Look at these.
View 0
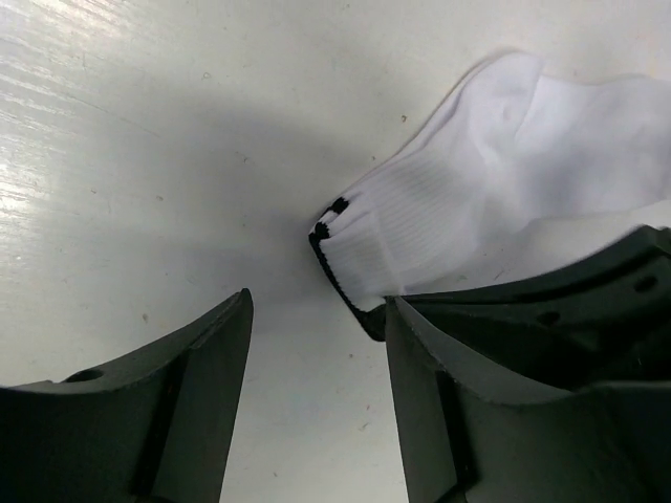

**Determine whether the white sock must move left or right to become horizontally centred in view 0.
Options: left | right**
left

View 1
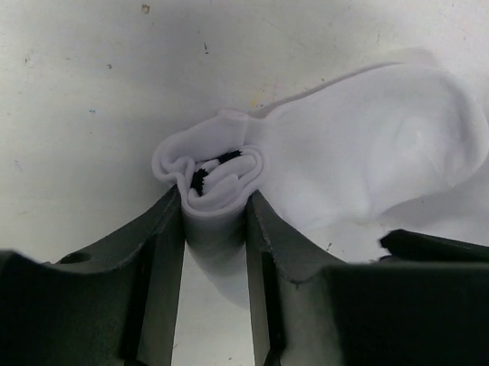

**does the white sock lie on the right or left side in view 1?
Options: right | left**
right

